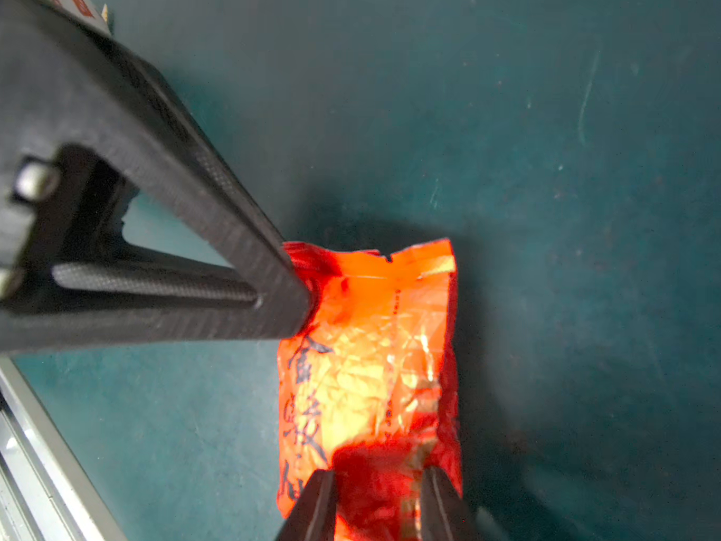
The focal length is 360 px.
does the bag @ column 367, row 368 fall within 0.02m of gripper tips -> nope
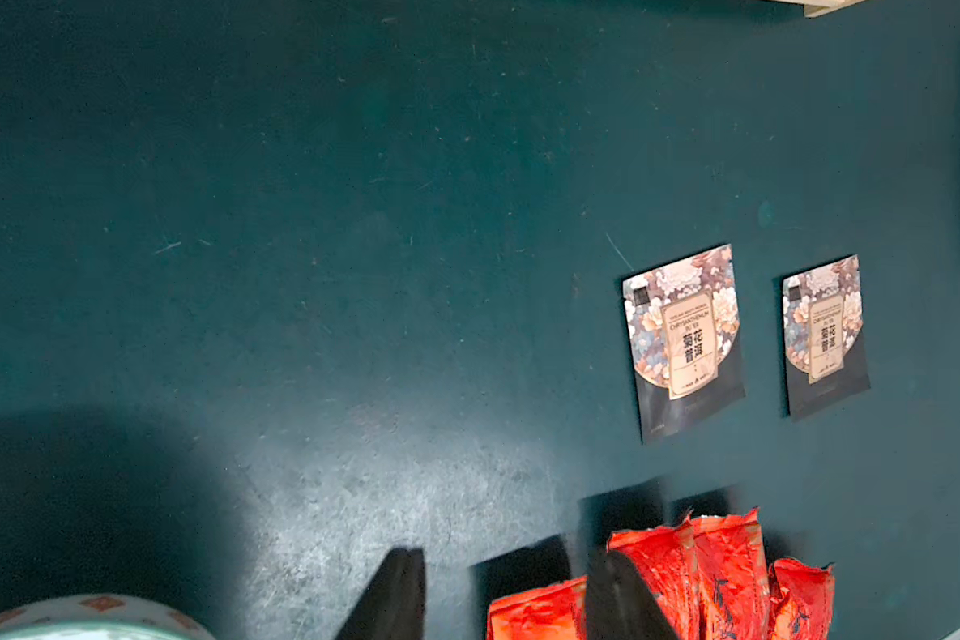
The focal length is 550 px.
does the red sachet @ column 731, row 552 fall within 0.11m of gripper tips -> nope
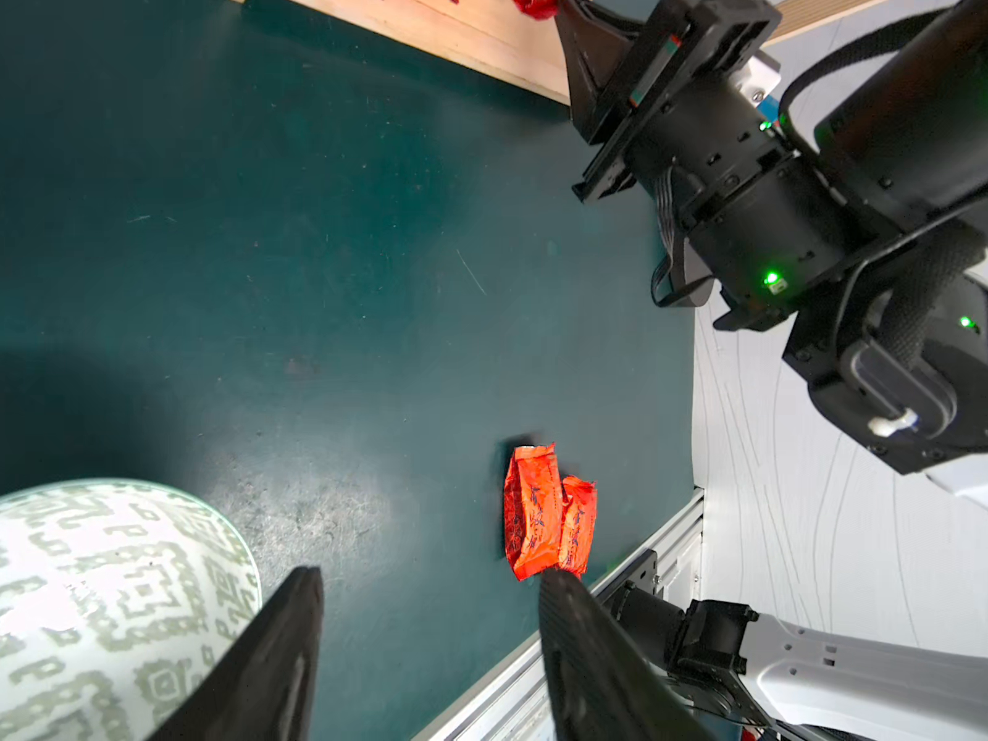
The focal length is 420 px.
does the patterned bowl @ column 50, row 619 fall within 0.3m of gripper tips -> yep
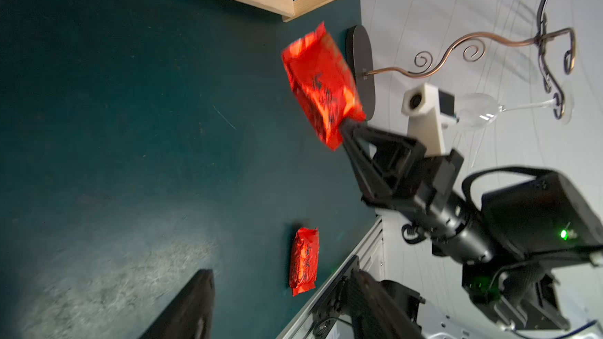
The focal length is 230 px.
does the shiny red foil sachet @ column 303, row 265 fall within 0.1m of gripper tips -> nope
